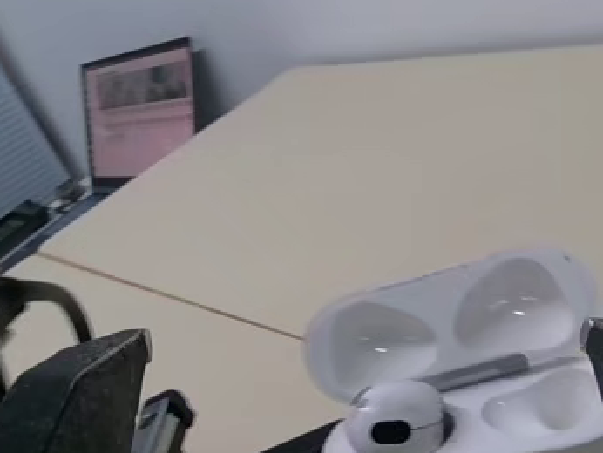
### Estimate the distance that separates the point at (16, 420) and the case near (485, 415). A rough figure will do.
8 cm

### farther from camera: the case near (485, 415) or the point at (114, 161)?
The point at (114, 161)

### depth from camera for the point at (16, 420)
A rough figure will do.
7 cm

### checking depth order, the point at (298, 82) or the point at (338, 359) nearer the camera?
The point at (338, 359)

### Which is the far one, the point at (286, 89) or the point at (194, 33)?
The point at (194, 33)

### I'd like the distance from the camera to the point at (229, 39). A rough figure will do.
92 cm

